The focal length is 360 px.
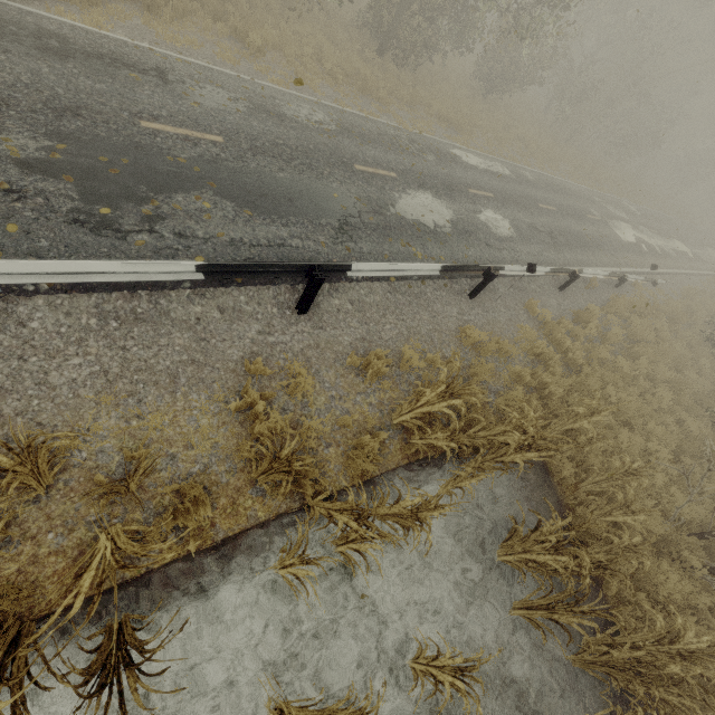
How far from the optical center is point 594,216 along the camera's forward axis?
19.3 m

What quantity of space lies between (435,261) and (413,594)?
23.6 ft

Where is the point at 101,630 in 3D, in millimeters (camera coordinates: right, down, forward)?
(-2303, 2453, 3211)

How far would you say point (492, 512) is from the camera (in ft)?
20.4

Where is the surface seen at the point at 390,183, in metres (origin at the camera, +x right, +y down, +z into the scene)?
(0.94, -4.95, 10.20)

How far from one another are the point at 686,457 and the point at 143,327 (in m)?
12.7

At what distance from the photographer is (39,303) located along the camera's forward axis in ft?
14.6

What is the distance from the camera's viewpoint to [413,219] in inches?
383

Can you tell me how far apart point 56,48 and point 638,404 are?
14924mm

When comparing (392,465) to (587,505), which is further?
(587,505)

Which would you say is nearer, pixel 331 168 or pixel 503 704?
pixel 503 704

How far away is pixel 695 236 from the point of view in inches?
1302

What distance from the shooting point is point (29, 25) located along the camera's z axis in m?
6.99

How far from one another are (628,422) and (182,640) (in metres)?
10.9

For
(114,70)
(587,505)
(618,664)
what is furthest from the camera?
(114,70)

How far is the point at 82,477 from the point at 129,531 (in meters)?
0.75

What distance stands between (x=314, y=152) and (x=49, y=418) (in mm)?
8261

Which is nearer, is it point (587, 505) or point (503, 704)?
point (503, 704)

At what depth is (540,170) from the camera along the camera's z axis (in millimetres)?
20609

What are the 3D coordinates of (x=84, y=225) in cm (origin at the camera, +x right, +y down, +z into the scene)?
(-392, -190, 513)

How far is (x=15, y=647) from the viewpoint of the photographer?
110 inches

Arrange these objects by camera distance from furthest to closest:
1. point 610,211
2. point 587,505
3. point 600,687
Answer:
point 610,211 > point 587,505 > point 600,687

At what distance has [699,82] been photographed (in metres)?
27.8
